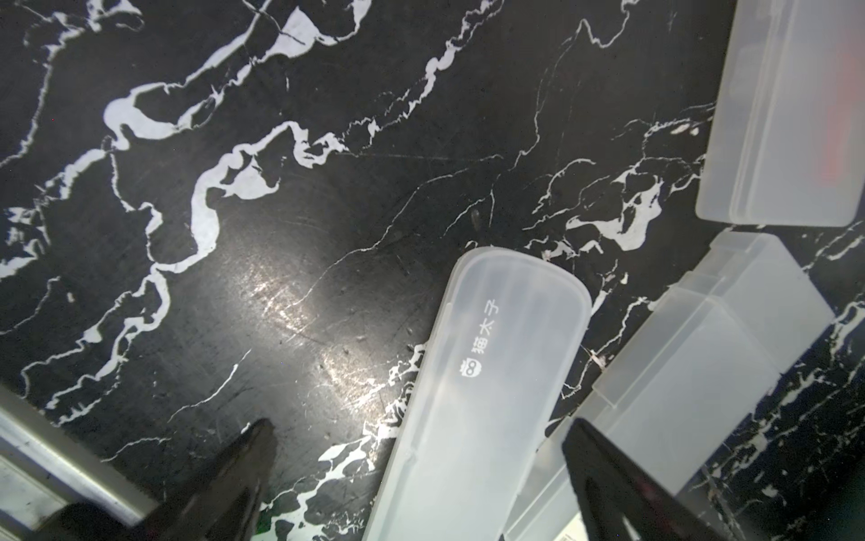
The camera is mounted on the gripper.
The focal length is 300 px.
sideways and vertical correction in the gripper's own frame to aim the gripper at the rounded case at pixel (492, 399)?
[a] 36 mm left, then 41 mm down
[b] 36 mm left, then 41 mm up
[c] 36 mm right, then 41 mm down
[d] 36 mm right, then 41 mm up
[c]
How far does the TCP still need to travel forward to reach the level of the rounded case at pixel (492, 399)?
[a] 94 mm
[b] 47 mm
[b]
